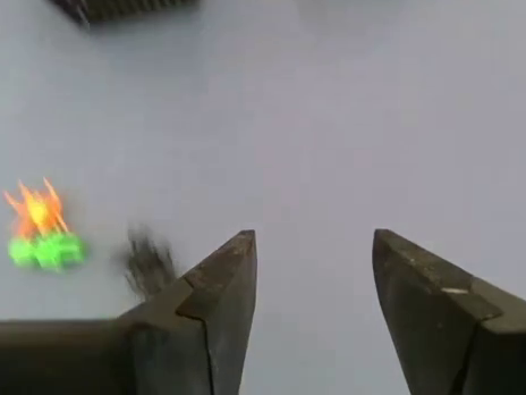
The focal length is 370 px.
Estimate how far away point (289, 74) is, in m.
0.244
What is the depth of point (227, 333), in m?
0.070
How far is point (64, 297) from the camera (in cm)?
19.5
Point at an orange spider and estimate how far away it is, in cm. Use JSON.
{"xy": [40, 209], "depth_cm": 20.4}
